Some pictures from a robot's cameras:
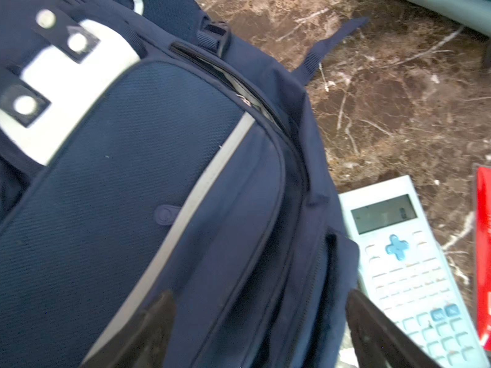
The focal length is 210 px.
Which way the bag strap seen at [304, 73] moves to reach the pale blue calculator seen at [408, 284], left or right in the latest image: right.
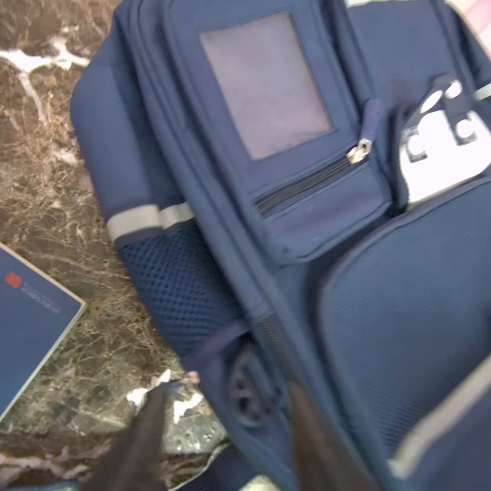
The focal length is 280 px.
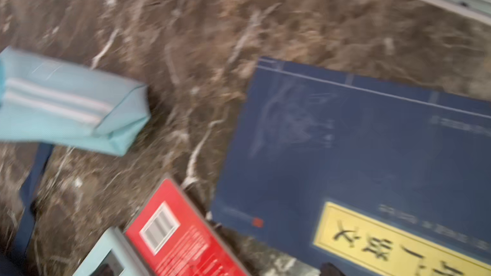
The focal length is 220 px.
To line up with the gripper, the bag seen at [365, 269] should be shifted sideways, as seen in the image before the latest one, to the left.
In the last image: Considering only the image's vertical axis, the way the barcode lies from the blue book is down.
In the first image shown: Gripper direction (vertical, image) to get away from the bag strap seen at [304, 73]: down.
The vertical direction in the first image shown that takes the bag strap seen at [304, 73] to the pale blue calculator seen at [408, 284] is down.
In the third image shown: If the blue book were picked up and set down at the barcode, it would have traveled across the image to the left.
